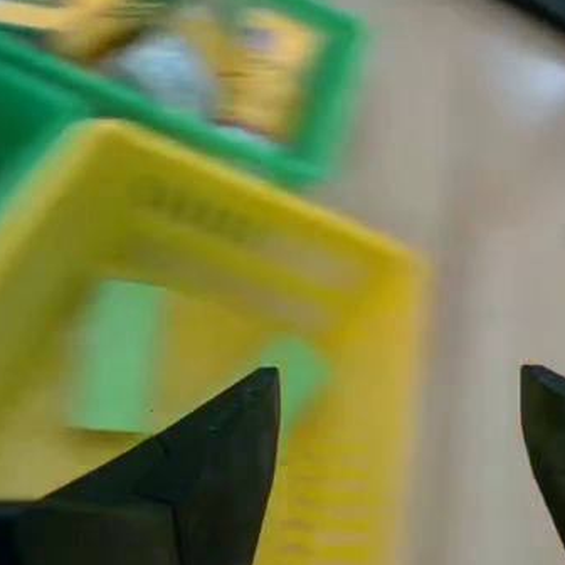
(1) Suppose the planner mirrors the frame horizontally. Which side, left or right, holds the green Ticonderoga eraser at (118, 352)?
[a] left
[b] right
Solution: [b] right
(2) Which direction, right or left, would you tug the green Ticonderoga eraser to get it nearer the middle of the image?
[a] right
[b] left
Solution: [a] right
